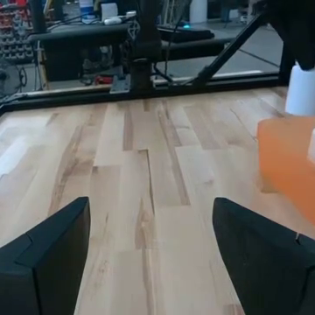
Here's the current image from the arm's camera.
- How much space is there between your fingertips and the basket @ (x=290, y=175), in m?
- roughly 0.263 m
